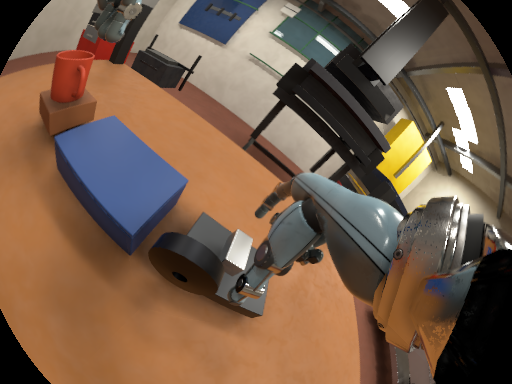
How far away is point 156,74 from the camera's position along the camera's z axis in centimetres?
122.1

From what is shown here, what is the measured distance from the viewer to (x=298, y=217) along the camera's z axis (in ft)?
0.34

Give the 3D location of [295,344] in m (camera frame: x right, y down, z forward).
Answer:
(0.079, 0.306, 0.236)

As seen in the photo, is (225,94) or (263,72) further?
(225,94)

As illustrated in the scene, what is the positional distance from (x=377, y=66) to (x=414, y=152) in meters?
3.55

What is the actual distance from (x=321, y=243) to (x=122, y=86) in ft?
2.56

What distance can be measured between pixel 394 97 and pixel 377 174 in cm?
132.9

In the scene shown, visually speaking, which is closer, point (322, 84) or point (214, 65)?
point (322, 84)

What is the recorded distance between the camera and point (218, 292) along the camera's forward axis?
19.9cm

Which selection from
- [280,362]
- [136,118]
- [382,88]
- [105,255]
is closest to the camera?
[105,255]

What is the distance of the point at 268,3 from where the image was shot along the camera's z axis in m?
2.51

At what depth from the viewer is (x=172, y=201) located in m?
0.25

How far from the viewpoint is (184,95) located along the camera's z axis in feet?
10.03

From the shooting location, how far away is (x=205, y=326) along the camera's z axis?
0.18 meters

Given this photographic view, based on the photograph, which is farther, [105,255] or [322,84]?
[322,84]

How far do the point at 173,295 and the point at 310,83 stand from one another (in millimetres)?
1969

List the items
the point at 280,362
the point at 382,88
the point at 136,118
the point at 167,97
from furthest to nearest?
the point at 382,88
the point at 167,97
the point at 136,118
the point at 280,362

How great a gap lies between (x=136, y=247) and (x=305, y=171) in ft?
16.24

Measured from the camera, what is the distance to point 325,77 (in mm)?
1270

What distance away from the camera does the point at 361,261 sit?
5.0 cm

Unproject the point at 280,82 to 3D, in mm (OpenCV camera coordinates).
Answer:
(262, -1170, 1537)

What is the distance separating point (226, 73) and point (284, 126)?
221.6 centimetres

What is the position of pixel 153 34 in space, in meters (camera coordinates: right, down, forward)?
(-3.484, -5.353, 3.175)
